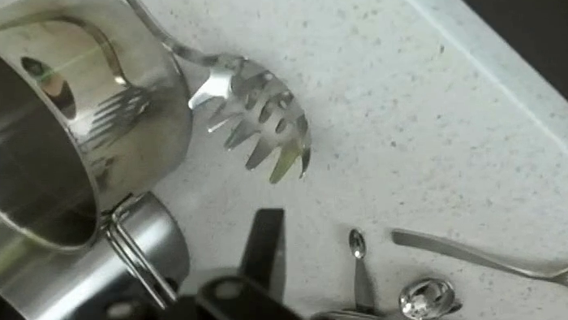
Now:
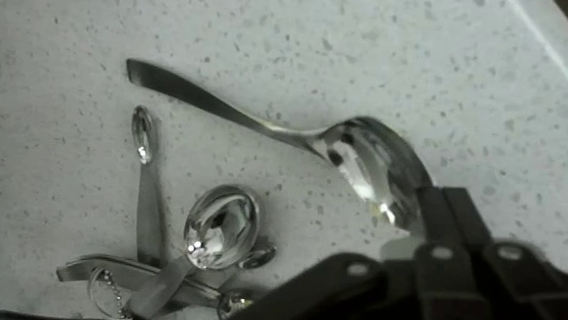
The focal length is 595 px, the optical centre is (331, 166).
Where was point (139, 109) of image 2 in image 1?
[354, 230]
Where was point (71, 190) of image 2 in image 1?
[293, 267]
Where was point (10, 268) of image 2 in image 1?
hidden
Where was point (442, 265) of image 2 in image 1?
on the gripper
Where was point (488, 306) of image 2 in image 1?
on the gripper
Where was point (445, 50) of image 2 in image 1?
out of view
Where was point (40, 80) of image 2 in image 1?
[264, 206]
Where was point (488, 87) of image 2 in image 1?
out of view
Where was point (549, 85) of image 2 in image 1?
out of view
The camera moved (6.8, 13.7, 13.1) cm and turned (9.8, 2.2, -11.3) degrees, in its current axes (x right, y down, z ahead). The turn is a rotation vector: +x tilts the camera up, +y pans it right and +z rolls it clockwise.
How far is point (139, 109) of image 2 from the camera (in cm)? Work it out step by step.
In image 1: (354, 230)
Lens distortion: small
Corrected for the turn = (354, 230) rotated by (-9.8, -2.2, 11.3) degrees = (308, 336)
Shift in y = 336 - 109 = 227 px
Pixels from centre = 336 - 166 = 170 px
Depth = (focal length · move down - pixels from centre · move ahead) / shift = (595 · 13.7 - 170 · 13.1) / 227 = (8151.5 - 2227) / 227 = 5924.5 / 227 = 26.1 cm
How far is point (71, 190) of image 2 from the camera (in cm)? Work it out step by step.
In image 1: (293, 267)
Lens distortion: small
Corrected for the turn = (293, 267) rotated by (-9.8, -2.2, 11.3) degrees = (238, 363)
Shift in y = 363 - 190 = 173 px
Pixels from centre = 363 - 166 = 197 px
Depth = (focal length · move down - pixels from centre · move ahead) / shift = (595 · 13.7 - 197 · 13.1) / 173 = (8151.5 - 2580.7) / 173 = 5570.8 / 173 = 32.2 cm
